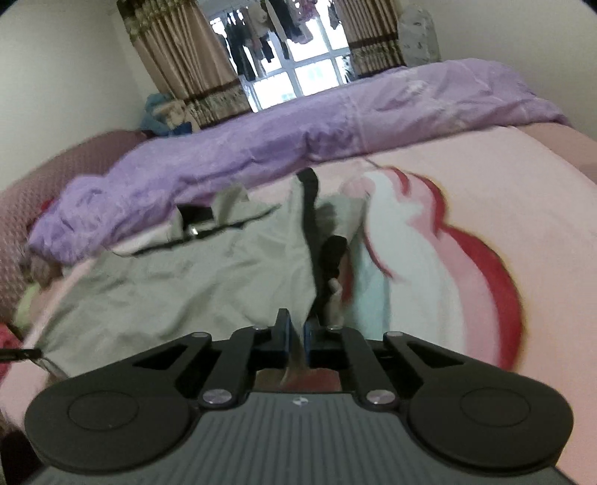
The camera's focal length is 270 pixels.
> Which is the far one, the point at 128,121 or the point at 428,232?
The point at 128,121
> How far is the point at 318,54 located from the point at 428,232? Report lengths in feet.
12.4 feet
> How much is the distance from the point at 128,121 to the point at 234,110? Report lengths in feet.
3.5 feet
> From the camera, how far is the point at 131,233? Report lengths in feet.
2.2 feet
